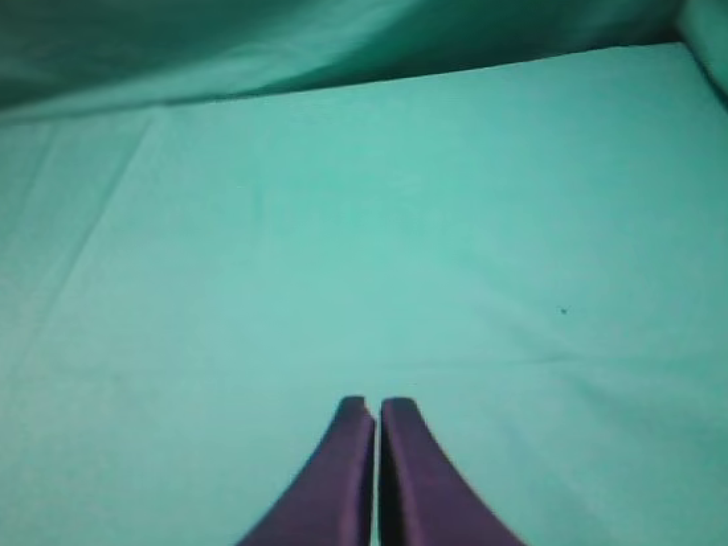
Depth of the spot at pixel (196, 136) from the viewer? A rough figure will do. Use a full sentence.
In this image, the depth of the spot at pixel (196, 136) is roughly 635 millimetres.
Distance, the spot at pixel (332, 113) to the spot at pixel (727, 466)? A rough figure will do. Use a full sentence.
The distance of the spot at pixel (332, 113) from the spot at pixel (727, 466) is about 438 millimetres.
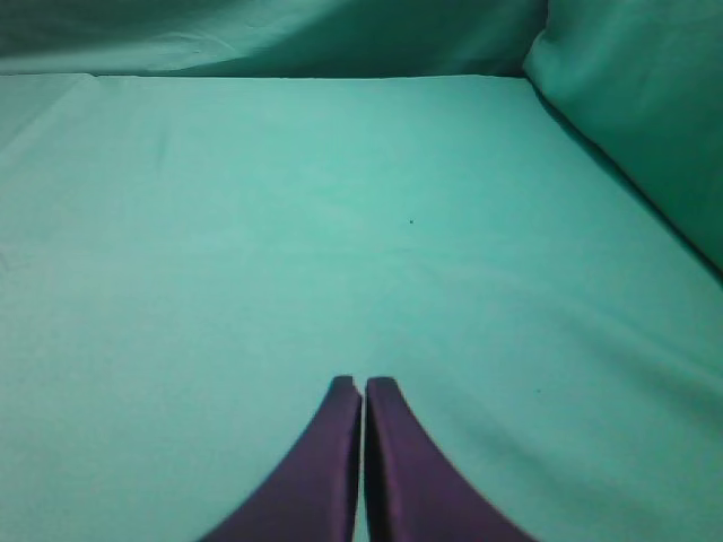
Depth of the spot at pixel (497, 410) from the viewer? A rough figure will do. Use a full sentence.
In this image, the depth of the spot at pixel (497, 410) is roughly 277 millimetres.
Distance, the spot at pixel (679, 394) to the spot at pixel (31, 141)? A rough figure will do. Use a full sentence.
The distance of the spot at pixel (679, 394) from the spot at pixel (31, 141) is about 547 millimetres.
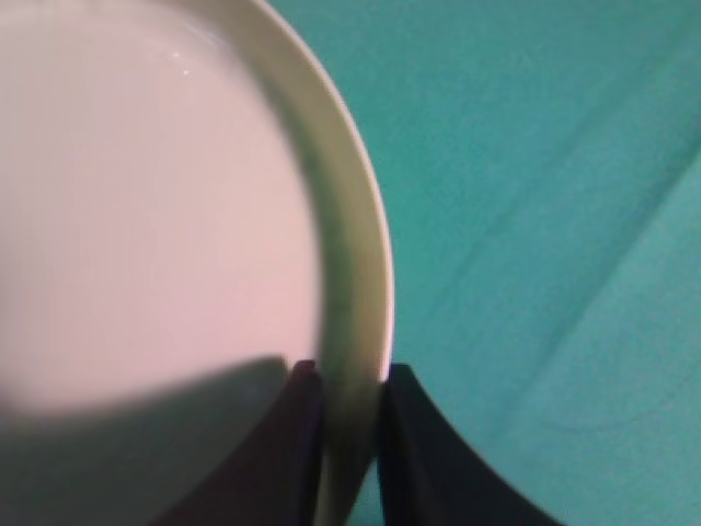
Depth of the spot at pixel (8, 93) from the viewer? A rough figure will do. Use a full sentence.
In this image, the depth of the spot at pixel (8, 93) is roughly 121 millimetres.
Distance, the spot at pixel (455, 183) to the spot at pixel (622, 393)? A rough figure will do. Use a full sentence.
The distance of the spot at pixel (455, 183) from the spot at pixel (622, 393) is about 74 millimetres.
